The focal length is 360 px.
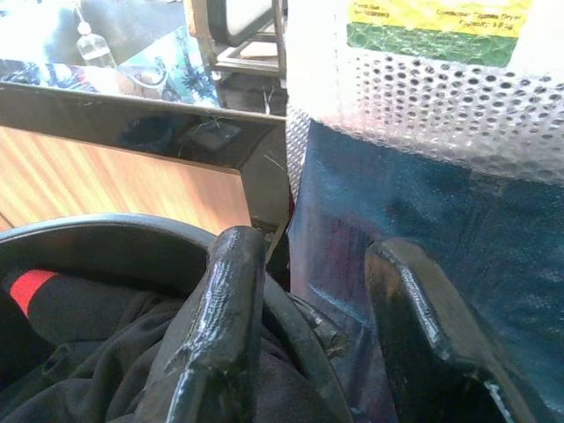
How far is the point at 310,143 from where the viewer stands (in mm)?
313

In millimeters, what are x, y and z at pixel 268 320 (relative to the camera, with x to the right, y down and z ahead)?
(-6, 40, 132)

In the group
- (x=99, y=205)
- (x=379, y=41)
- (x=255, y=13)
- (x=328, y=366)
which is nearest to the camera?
(x=328, y=366)

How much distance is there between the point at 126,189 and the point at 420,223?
0.608m

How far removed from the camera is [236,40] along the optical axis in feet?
1.246

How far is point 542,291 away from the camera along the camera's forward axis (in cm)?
25.2

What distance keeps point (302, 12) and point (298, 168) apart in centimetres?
19.9

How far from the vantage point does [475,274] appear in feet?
0.885

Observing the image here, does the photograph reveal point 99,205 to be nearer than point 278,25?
No

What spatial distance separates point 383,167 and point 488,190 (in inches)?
2.73

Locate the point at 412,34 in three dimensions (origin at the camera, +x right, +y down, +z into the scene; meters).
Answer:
(0.064, -0.088, 0.176)

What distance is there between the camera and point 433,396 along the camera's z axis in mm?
62

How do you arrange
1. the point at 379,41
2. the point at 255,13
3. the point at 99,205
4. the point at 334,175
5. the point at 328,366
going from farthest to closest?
the point at 99,205
the point at 255,13
the point at 334,175
the point at 379,41
the point at 328,366

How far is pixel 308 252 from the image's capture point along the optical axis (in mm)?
393

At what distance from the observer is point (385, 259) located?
0.085 metres

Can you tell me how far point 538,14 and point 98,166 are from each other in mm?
729

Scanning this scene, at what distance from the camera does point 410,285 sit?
0.072 metres

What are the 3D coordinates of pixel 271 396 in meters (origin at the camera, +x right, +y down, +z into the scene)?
(-0.003, 0.054, 0.104)

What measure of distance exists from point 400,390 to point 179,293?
151 millimetres

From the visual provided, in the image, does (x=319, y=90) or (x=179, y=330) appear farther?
(x=319, y=90)

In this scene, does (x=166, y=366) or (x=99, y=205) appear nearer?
(x=166, y=366)

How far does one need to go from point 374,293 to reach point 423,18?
0.466ft

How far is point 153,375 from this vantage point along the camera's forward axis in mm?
59
